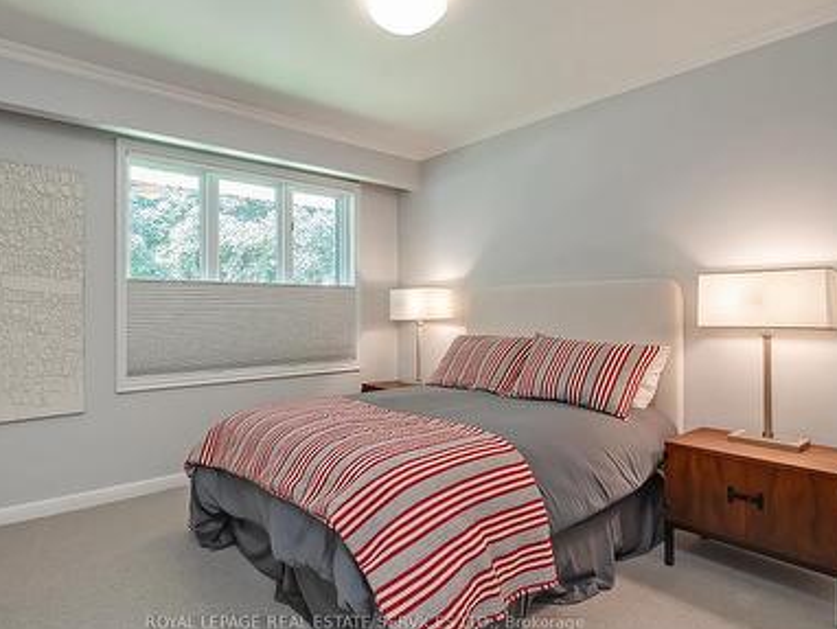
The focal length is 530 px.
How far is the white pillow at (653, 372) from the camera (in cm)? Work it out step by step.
Opposite edges: (664, 344), (640, 409)
Real size ≈ 37.7 cm
Size in the image = √((664 − 640)² + (409 − 344)²) = 69 px
Depth = focal length × real size / size in the image = 530 × 37.7 / 69 = 289.6 cm
